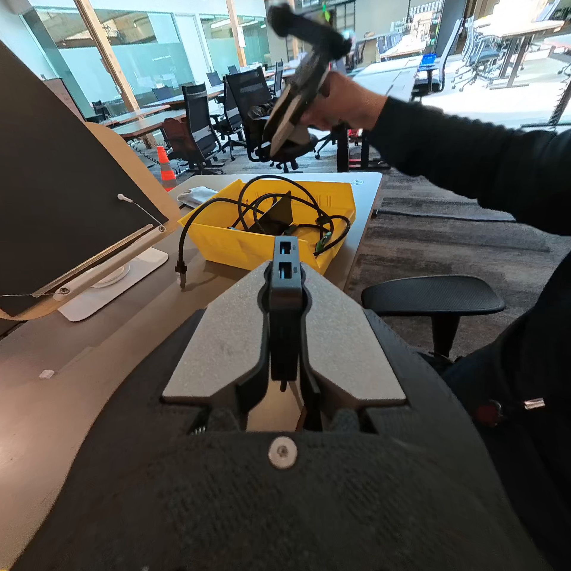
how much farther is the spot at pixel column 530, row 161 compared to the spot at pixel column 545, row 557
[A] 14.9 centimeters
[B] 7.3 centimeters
[A]

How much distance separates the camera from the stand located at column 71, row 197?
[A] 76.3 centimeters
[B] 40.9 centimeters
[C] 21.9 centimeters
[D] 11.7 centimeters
[B]

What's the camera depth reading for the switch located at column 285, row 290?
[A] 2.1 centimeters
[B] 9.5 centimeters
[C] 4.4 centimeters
[B]

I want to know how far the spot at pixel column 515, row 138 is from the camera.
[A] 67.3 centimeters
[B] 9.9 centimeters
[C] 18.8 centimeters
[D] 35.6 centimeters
[D]

